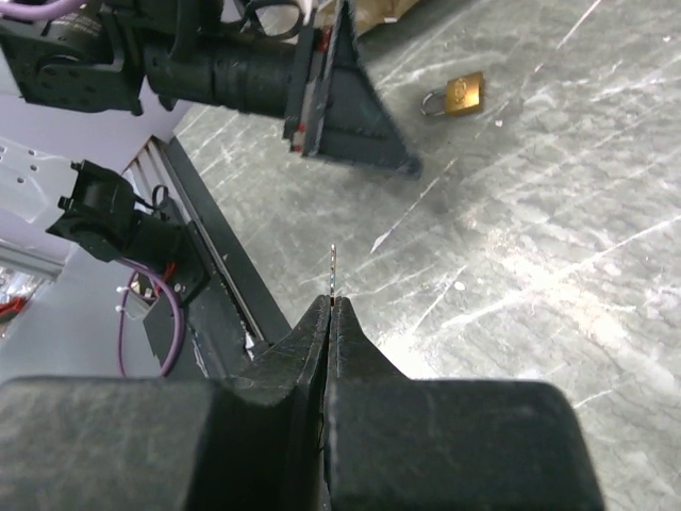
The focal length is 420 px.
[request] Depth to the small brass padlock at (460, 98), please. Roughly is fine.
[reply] About 14 inches.
